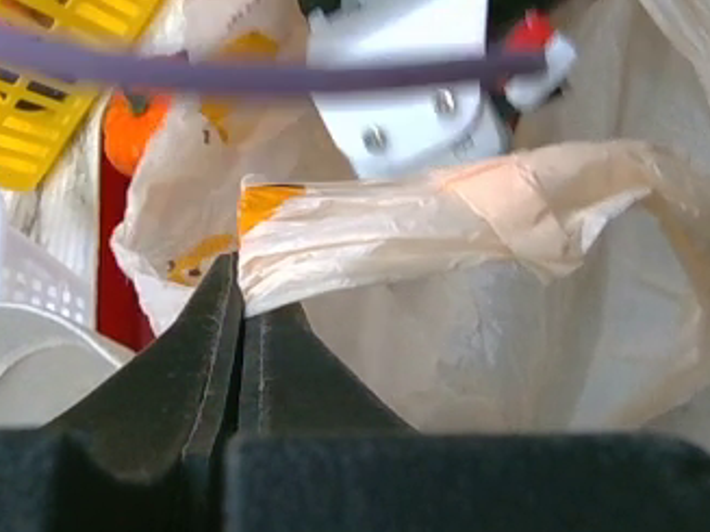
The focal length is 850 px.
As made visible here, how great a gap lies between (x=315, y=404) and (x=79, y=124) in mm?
552

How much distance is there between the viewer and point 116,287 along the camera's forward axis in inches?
20.33

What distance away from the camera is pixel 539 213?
0.127 m

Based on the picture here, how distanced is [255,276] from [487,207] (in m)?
0.035

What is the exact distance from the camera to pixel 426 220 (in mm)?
125

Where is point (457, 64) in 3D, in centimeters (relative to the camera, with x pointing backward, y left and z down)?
(-20.1, -2.4, -4.8)

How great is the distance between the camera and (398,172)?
21.6 cm

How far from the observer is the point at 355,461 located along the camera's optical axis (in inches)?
1.36

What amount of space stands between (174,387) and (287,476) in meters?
0.060

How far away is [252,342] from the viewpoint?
4.19 inches

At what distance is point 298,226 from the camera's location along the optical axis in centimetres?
12.5

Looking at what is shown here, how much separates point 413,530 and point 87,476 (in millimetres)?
17

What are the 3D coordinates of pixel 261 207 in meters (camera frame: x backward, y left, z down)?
(-0.129, 0.014, -0.009)

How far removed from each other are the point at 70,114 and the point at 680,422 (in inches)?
16.99

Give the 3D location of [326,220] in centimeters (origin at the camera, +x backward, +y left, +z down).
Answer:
(-12.6, 0.4, -0.7)

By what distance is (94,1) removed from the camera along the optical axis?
0.531 m

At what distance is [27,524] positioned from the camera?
0.036 m
